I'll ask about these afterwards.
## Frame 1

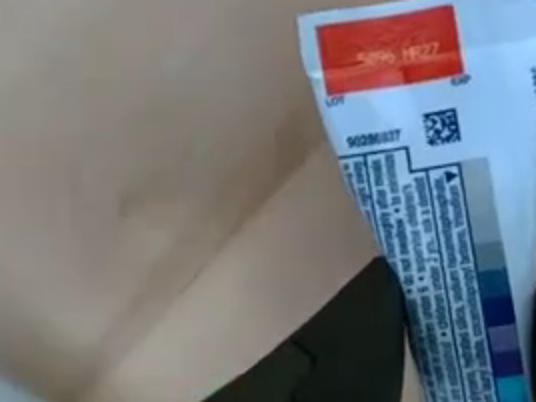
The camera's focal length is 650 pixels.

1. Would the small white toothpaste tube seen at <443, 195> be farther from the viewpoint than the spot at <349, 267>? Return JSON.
{"answer": false}
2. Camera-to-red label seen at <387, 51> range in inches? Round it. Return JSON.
{"answer_in": 3}
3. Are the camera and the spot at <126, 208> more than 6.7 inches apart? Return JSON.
{"answer": false}
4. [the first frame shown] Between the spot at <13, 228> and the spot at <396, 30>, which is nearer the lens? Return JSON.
{"answer": "spot at <396, 30>"}
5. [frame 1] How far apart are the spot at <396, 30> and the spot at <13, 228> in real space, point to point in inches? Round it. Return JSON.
{"answer_in": 3}
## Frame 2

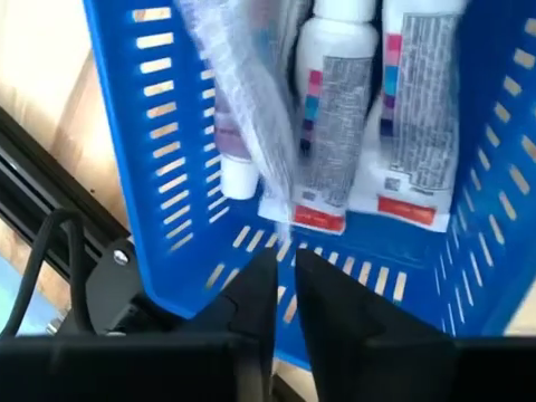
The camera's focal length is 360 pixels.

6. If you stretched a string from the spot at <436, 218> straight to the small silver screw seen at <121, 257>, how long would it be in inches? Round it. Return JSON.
{"answer_in": 7}
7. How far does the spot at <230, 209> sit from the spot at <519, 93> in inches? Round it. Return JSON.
{"answer_in": 4}
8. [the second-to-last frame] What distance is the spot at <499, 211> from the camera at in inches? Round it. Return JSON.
{"answer_in": 3}
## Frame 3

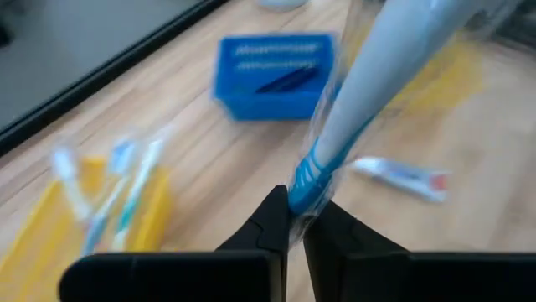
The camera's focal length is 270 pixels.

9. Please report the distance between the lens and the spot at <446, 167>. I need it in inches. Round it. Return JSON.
{"answer_in": 13}
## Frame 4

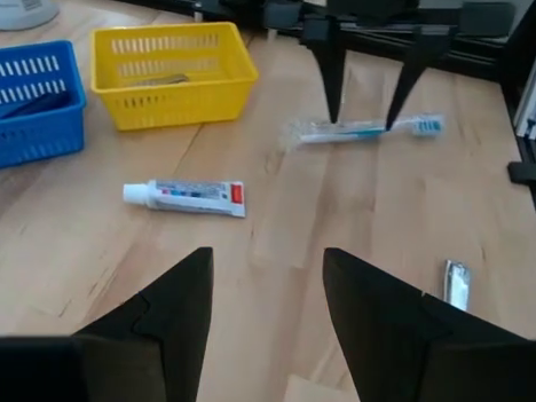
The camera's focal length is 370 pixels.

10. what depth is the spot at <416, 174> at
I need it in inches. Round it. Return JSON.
{"answer_in": 15}
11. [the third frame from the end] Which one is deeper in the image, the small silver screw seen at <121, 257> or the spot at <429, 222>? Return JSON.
{"answer": "small silver screw seen at <121, 257>"}
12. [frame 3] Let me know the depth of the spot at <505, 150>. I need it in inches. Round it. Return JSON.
{"answer_in": 13}
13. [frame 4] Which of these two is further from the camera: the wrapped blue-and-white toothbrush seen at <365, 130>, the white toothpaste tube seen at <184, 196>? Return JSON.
{"answer": "wrapped blue-and-white toothbrush"}
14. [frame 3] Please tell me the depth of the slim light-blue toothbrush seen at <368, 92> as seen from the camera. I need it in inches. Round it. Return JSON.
{"answer_in": 2}
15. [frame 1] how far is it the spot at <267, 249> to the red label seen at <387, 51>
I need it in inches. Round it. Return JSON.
{"answer_in": 2}
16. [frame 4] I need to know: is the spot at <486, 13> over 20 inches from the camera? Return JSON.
{"answer": false}
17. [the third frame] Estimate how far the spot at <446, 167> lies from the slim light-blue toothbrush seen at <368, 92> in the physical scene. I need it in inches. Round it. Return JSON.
{"answer_in": 13}
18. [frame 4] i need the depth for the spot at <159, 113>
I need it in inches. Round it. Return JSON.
{"answer_in": 14}
